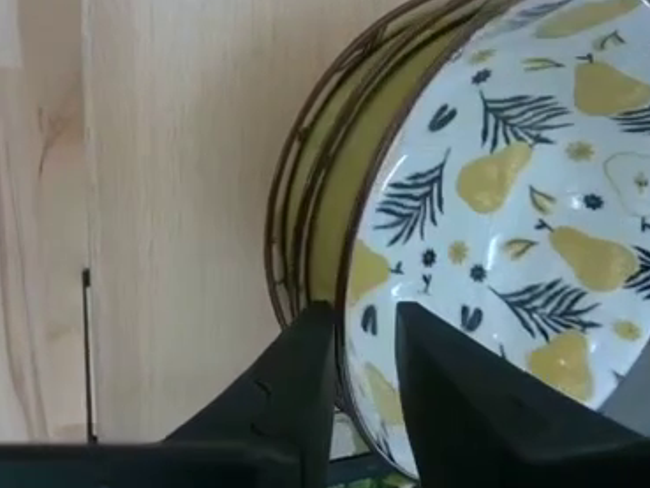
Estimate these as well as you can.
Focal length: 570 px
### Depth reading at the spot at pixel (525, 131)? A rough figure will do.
151 millimeters

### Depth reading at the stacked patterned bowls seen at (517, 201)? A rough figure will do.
159 millimeters

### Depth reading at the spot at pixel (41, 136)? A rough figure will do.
281 millimeters

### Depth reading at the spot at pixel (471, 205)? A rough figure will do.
155 millimeters

